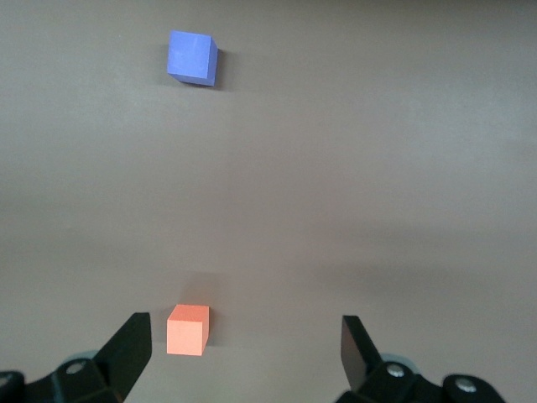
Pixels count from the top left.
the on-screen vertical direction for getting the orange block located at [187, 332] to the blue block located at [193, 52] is up
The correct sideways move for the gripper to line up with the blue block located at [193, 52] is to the left.
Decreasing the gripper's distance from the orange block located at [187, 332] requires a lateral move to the left.
